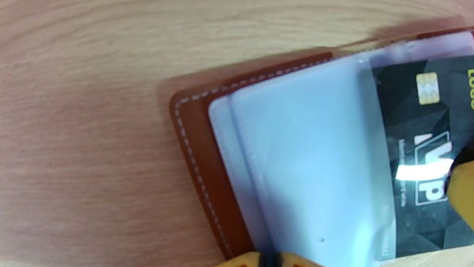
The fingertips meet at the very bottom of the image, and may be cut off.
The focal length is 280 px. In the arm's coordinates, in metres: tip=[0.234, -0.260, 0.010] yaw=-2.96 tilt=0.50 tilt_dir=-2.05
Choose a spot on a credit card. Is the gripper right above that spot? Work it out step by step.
Credit card: pixel (430, 130)
Spot straight below the gripper: (265, 253)
Error right in the image ≈ 0.060 m
Error up in the image ≈ 0.047 m
Image right, in the arm's axes = (cos(yaw), sin(yaw)) = (cos(-2.96), sin(-2.96)) = (-0.984, -0.181)
Image up, in the arm's axes = (-sin(yaw), cos(yaw)) = (0.181, -0.984)
Move = error right × image right + error up × image up = 0.060 × (-0.984, -0.181) + 0.047 × (0.181, -0.984) = (-0.051, -0.057) m
Target = tip + move = (0.234, -0.260) + (-0.051, -0.057) = (0.183, -0.317) m
Distance to move = √((-0.051)² + (-0.057)²) = 0.076 m
Lined up (within 0.02 m)? 0.076 ≥ 0.02, so no
